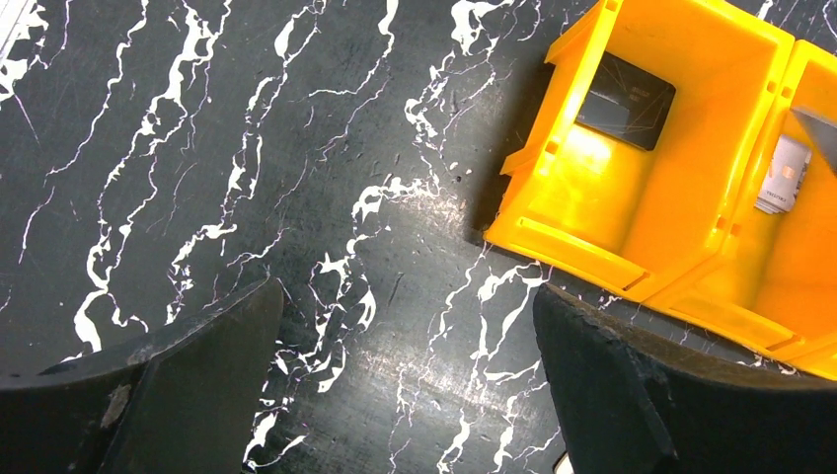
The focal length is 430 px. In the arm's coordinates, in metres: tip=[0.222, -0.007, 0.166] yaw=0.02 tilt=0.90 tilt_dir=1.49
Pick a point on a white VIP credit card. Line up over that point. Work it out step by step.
White VIP credit card: at (792, 155)
Going straight down, the gripper lands at: (378, 270)
Offset right in the picture: about 0.321 m
Offset up in the picture: about 0.090 m
Picture right, in the arm's axes = (cos(yaw), sin(yaw)) = (cos(0.02), sin(0.02)) = (1.000, 0.020)
Picture up, in the arm's axes = (-sin(yaw), cos(yaw)) = (-0.020, 1.000)
Move = offset right * picture right + offset up * picture up = 0.321 * (1.000, 0.020) + 0.090 * (-0.020, 1.000) = (0.319, 0.096) m
New position = tip + move = (0.222, -0.007) + (0.319, 0.096) = (0.541, 0.089) m
Length of the move = sqrt(0.319^2 + 0.096^2) = 0.333 m
Lined up to begin with (within 0.02 m)? 0.333 >= 0.02, so no
